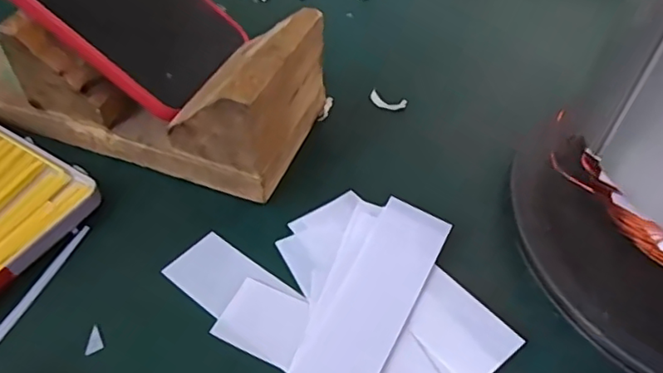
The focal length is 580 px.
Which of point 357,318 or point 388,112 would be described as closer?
point 357,318

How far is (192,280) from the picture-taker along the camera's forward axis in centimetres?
26.2

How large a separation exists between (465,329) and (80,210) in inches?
7.48

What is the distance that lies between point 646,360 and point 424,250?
0.325ft

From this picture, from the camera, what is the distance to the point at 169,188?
30.0cm

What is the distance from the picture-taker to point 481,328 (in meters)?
0.25

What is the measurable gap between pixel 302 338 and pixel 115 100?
0.505 feet

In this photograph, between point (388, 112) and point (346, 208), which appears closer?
point (346, 208)

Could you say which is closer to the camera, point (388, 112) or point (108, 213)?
point (108, 213)

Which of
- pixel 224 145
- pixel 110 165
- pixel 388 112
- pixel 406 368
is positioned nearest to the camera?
pixel 406 368

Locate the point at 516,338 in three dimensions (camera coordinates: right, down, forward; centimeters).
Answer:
(7.7, 6.3, 24.3)

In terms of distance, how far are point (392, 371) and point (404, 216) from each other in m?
0.07

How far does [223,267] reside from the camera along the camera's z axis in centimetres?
26.9

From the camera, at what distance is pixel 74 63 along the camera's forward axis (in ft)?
0.95

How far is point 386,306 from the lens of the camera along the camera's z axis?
0.26 m

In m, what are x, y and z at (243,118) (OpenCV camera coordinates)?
(-0.038, -0.030, 0.255)

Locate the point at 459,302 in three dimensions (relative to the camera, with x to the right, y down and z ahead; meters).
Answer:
(0.057, 0.052, 0.258)

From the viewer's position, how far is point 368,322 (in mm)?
253

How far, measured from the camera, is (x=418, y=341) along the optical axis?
250 millimetres

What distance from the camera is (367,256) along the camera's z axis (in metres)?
0.27

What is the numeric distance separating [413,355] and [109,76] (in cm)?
19.8

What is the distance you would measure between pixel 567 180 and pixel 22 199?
27.2 cm

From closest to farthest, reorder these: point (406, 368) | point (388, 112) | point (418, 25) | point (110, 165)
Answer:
point (406, 368)
point (110, 165)
point (388, 112)
point (418, 25)
